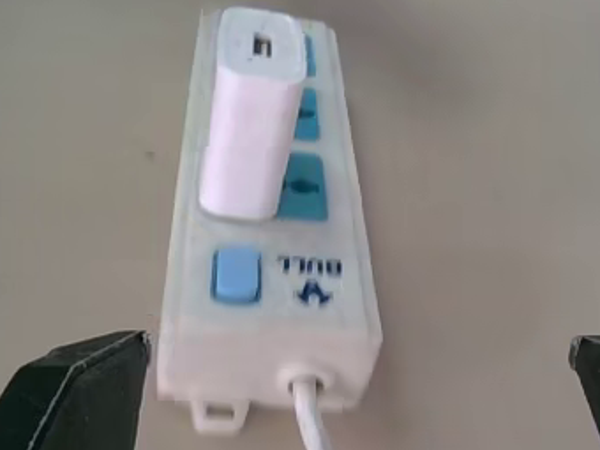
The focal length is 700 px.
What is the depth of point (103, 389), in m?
0.08
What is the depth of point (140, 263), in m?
0.23
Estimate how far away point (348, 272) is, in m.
0.19
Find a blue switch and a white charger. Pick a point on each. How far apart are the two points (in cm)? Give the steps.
Blue switch: at (235, 286), depth ≈ 17.4 cm
White charger: at (267, 124), depth ≈ 17.4 cm
Difference in the image plane ≈ 4.1 cm
Depth difference = 17.4 - 17.4 = 0.0 cm
Total distance = sqrt(difference in the image plane^2 + depth difference^2) = sqrt(4.1^2 + 0.0^2) = 4.1 cm
